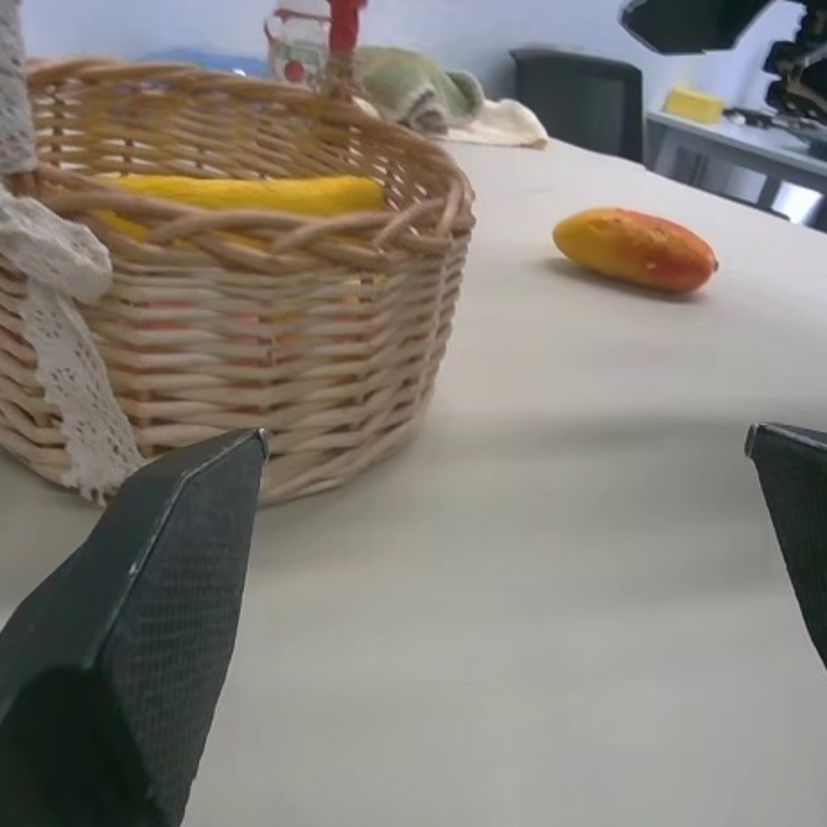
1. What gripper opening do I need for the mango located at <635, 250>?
1.8 in
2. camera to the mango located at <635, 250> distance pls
18.0 in
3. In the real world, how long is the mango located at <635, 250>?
4.3 in
